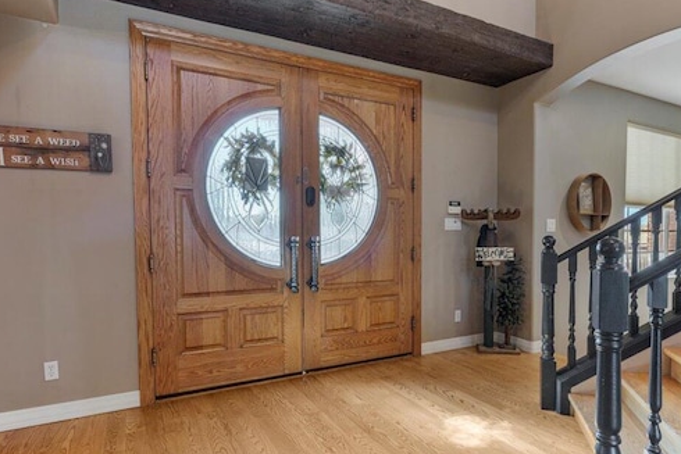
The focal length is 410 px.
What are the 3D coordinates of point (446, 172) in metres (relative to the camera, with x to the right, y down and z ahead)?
(1.02, -0.52, 3.92)

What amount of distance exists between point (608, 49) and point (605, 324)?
2748 millimetres

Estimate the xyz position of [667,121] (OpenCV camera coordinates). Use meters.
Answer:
(4.38, -1.41, 5.31)

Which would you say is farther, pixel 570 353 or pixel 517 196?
pixel 517 196

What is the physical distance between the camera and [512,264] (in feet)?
12.8

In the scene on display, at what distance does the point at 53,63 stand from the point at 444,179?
3.08 metres

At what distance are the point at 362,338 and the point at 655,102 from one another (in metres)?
4.96

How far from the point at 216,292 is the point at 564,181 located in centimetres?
357

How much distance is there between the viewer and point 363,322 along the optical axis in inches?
141

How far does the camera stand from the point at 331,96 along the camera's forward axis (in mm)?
3411

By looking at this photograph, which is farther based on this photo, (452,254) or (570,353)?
(452,254)

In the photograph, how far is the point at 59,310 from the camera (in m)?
2.62

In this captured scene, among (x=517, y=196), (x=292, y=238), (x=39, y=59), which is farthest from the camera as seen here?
(x=517, y=196)

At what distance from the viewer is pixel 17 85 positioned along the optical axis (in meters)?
2.51

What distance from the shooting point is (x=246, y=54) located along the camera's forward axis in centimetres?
307

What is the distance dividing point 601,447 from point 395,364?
2.21 metres

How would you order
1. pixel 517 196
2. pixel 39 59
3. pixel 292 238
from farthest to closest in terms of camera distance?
pixel 517 196, pixel 292 238, pixel 39 59

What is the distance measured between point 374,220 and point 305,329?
3.58 feet

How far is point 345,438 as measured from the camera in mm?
2333

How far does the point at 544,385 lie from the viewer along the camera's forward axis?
264 centimetres

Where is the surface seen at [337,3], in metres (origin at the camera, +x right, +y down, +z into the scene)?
(-0.02, -1.45, 2.66)

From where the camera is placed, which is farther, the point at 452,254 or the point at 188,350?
the point at 452,254

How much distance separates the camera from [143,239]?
2.80 m
